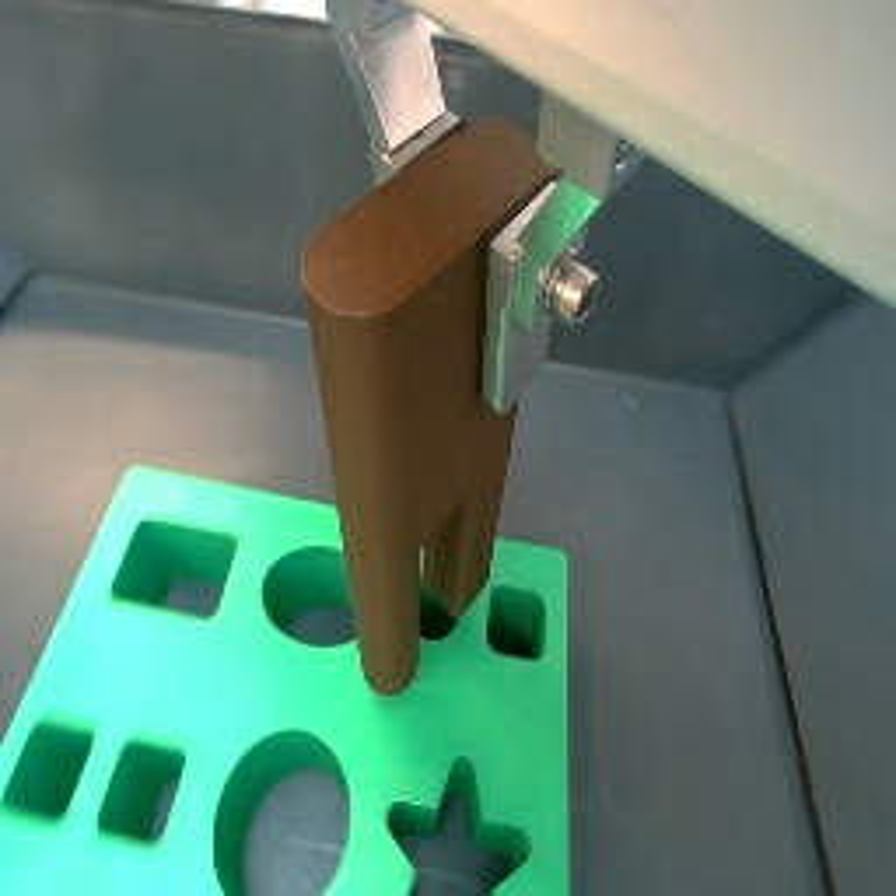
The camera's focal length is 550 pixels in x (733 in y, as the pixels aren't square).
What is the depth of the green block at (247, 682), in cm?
23.7
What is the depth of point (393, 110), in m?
0.12
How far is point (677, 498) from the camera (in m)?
0.35
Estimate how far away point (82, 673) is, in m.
0.23
